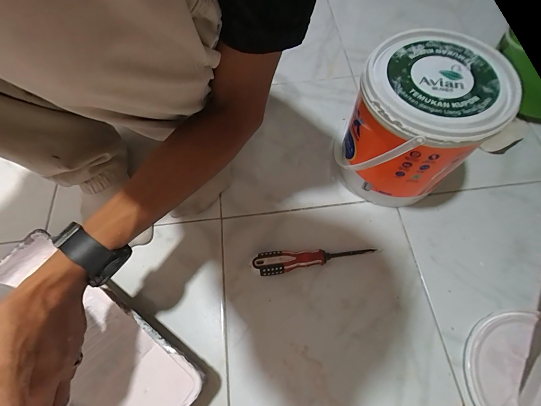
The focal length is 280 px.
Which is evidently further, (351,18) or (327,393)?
(351,18)

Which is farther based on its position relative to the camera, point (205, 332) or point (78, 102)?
point (205, 332)

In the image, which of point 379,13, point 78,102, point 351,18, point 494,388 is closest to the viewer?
point 78,102

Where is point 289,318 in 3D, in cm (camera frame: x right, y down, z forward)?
(2.7, 16.8, 40.2)

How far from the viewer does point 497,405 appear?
0.351 m

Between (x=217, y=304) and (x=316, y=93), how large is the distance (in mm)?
456

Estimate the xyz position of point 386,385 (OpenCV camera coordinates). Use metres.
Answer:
(0.153, 0.241, 0.365)

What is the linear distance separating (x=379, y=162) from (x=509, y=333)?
30.0 centimetres

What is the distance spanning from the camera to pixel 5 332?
212mm

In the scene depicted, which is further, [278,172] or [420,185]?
[278,172]

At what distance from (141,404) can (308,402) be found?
212 millimetres

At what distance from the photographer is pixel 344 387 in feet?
1.196

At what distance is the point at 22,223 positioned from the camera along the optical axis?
488mm

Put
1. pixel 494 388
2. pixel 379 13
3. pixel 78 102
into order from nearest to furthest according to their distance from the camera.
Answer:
pixel 78 102 < pixel 494 388 < pixel 379 13

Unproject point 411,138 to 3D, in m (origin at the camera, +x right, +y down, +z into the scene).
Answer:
(0.161, -0.073, 0.315)

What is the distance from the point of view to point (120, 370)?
0.361m

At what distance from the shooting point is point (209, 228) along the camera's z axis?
469mm

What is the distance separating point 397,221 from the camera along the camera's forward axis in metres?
0.460

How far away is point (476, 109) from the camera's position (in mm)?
315

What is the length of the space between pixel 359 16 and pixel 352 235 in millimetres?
636

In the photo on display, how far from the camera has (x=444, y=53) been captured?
0.346 m

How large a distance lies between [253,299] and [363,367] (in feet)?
0.578

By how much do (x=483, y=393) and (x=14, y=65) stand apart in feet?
1.810
